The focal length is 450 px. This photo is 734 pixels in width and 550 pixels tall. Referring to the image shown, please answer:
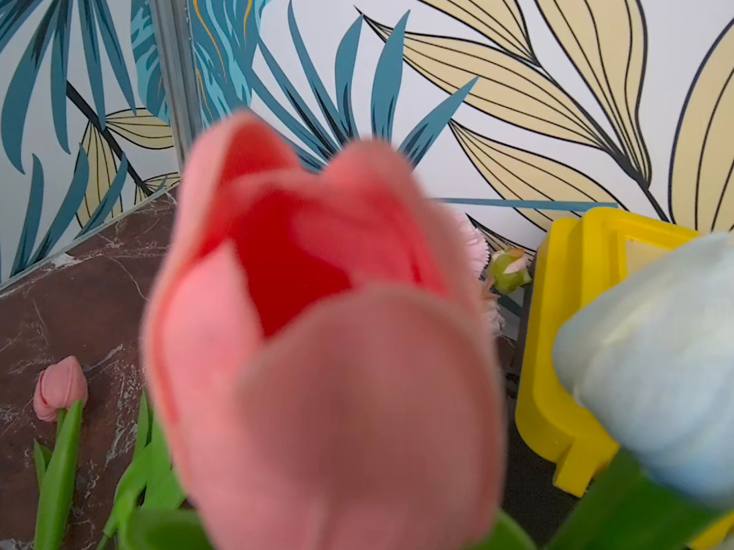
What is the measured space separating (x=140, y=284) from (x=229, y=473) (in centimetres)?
47.0

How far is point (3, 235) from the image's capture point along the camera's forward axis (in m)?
0.478

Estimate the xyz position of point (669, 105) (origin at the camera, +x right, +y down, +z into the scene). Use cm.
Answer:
(21.7, -11.6, 33.6)

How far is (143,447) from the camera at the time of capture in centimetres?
33.5

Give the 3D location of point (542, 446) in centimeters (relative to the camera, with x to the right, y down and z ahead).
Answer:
(8.7, 7.9, 24.5)

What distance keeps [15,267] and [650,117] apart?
0.658 meters

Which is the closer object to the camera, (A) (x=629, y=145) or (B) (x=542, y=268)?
(B) (x=542, y=268)

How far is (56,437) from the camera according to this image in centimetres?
34.3

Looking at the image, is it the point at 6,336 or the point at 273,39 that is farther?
the point at 273,39

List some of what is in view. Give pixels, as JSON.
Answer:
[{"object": "white tulip", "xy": [700, 362]}, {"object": "held tulip", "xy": [323, 362]}]

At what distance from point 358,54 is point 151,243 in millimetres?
304

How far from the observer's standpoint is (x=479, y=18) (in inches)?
14.34

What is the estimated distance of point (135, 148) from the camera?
0.576 m

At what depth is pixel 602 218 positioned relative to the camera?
0.313 m

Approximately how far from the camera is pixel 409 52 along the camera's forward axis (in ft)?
1.337

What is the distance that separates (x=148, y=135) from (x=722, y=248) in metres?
0.643

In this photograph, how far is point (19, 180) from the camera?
0.465 metres

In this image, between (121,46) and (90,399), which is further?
(121,46)
